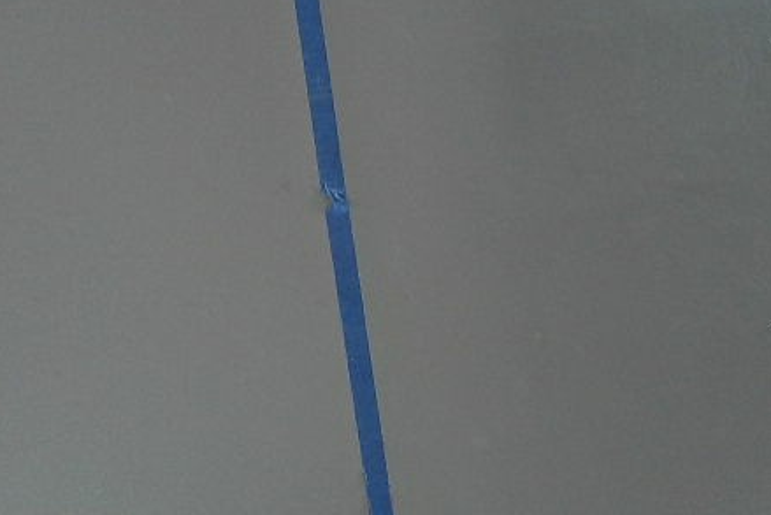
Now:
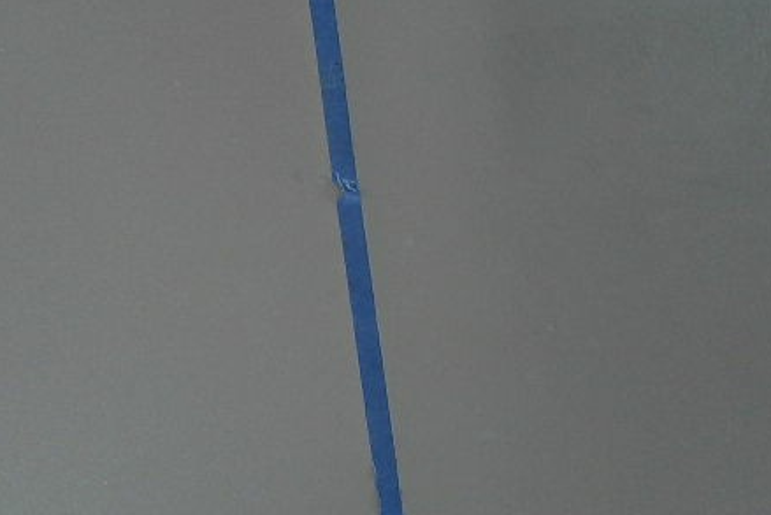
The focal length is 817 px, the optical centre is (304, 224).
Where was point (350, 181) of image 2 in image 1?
[338, 191]
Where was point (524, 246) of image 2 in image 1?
[510, 254]
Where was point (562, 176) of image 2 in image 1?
[548, 185]
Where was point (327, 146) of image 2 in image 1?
[316, 157]
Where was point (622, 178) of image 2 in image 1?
[607, 186]
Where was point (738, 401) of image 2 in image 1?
[724, 405]
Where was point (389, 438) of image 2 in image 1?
[379, 445]
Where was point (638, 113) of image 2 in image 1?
[622, 122]
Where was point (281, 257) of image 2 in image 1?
[272, 267]
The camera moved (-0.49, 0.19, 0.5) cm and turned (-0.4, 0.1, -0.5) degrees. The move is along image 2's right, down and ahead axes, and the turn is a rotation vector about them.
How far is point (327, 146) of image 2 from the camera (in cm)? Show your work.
Same point in image 1: (316, 157)
Lens distortion: small
Corrected for the turn = (316, 157) rotated by (0.4, -0.1, 0.5) degrees = (315, 151)
Shift in x = 315 − 327 = -12 px
Pixels from centre = 315 − 304 = 11 px
Depth = (focal length × move right − pixels from centre × move ahead) / shift = (817 × (-0.49) − 11 × 0.5) / (-12) = (-400.33 − 5.5) / (-12) = -405.83 / (-12) = 33.8 cm
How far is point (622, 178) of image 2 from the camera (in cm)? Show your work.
Same point in image 1: (607, 186)
Lens distortion: small
Corrected for the turn = (607, 186) rotated by (0.4, -0.1, 0.5) degrees = (606, 183)
Shift in x = 606 − 622 = -16 px
Pixels from centre = 606 − 304 = 302 px
Depth = (focal length × move right − pixels from centre × move ahead) / shift = (817 × (-0.49) − 302 × 0.5) / (-16) = (-400.33 − 151) / (-16) = -551.33 / (-16) = 34.5 cm
